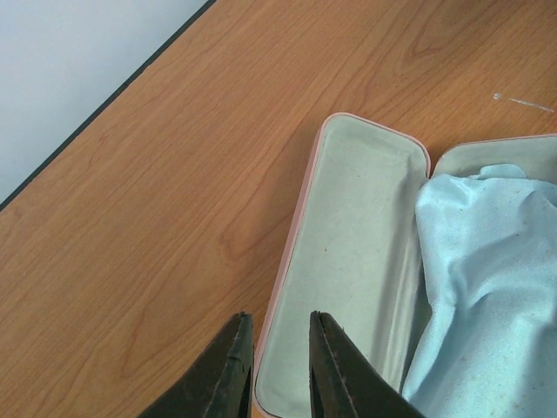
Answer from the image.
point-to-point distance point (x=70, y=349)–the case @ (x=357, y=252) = 21.6 centimetres.
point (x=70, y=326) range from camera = 25.1 centimetres.
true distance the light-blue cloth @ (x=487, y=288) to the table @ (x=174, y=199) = 20.9 centimetres.
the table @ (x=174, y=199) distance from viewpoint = 26.1 centimetres.
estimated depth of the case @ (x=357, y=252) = 19.2 centimetres.
